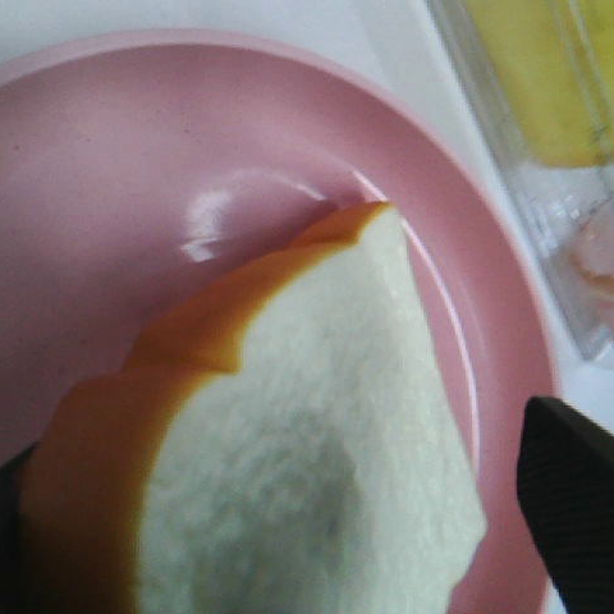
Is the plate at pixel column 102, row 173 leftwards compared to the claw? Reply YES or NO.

YES.

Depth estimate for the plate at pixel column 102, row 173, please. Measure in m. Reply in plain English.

That's 0.146 m.

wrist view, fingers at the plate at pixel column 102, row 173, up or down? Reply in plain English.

Nudge it up.

